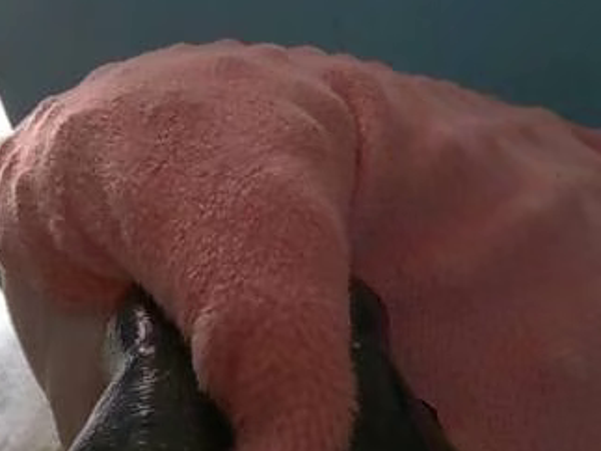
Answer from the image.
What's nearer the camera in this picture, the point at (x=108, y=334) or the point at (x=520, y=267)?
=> The nearer one is the point at (x=108, y=334).
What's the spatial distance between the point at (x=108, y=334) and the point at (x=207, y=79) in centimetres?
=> About 3.6 cm.
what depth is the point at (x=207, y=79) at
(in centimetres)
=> Looks like 9.7 cm.
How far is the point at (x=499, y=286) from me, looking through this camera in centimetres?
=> Maybe 11.2 cm.
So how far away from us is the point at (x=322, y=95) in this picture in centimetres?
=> 10.5 cm.
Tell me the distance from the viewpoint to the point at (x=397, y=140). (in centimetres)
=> Its depth is about 11.3 cm.
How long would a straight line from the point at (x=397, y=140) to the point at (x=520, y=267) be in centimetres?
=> ~2.6 cm
